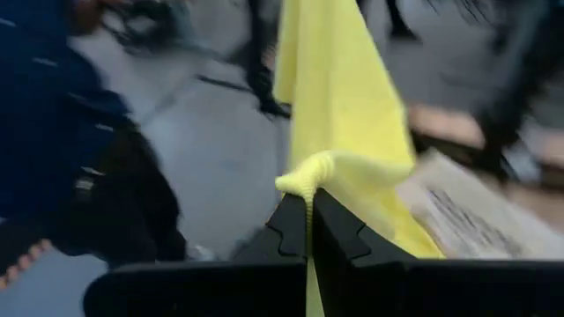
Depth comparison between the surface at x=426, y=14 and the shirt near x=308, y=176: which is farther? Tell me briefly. The surface at x=426, y=14 is the farther one.
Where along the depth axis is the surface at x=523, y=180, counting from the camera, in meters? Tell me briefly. Looks like 0.60 m.
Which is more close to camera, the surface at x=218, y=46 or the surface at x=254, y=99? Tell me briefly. The surface at x=254, y=99 sits closer.
